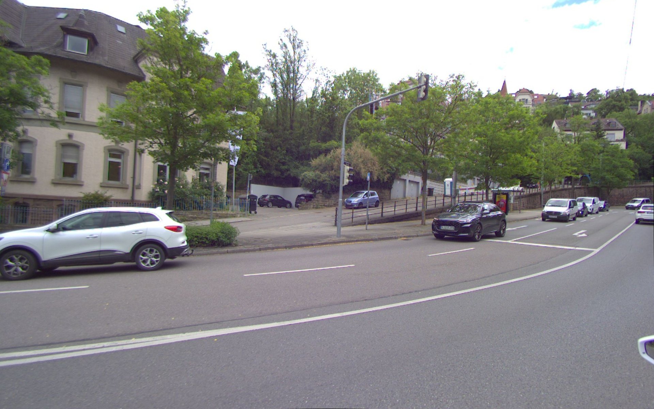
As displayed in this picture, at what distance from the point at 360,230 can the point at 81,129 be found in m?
18.3

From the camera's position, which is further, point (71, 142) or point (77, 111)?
point (77, 111)

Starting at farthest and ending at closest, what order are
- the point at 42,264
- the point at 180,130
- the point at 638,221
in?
the point at 638,221
the point at 180,130
the point at 42,264

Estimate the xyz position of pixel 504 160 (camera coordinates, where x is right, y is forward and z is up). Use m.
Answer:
(15.18, 28.99, 3.90)

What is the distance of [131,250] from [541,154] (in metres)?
51.5

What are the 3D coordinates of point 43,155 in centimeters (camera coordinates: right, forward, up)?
(-1710, 2002, 297)

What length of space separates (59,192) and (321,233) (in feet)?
55.3

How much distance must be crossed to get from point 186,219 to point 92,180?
53.8ft

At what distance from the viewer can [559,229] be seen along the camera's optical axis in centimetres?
1912

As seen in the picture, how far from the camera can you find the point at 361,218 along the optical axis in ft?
67.2

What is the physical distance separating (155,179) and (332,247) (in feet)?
51.9

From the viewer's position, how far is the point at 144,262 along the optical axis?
31.7 feet

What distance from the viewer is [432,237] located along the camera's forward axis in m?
15.3

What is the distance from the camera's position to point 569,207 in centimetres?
2791

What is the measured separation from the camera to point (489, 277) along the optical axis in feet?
24.7

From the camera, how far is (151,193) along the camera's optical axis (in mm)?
21945

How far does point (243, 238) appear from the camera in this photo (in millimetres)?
14138

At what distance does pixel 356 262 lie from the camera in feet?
30.2

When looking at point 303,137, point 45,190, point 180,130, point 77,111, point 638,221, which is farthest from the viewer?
point 303,137

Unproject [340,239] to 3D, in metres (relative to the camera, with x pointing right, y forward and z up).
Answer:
(0.46, 14.27, -1.31)

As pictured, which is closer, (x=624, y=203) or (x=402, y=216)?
(x=402, y=216)

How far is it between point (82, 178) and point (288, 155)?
26490 mm

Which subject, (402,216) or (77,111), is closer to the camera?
(402,216)
